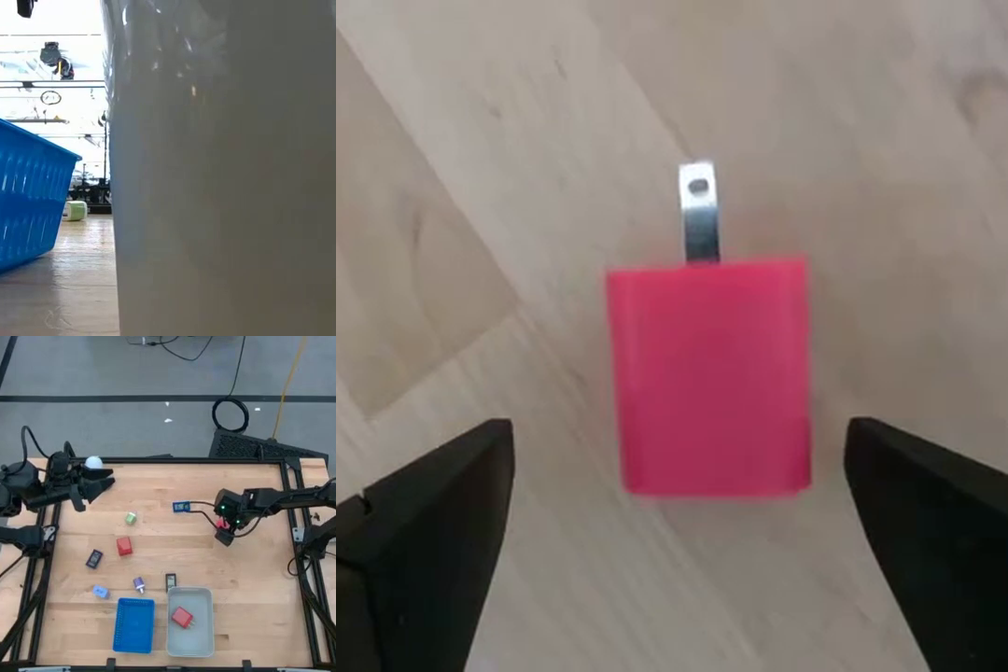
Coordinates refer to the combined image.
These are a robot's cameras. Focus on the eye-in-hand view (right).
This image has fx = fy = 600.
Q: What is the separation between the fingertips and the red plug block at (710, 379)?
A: 0.020 m
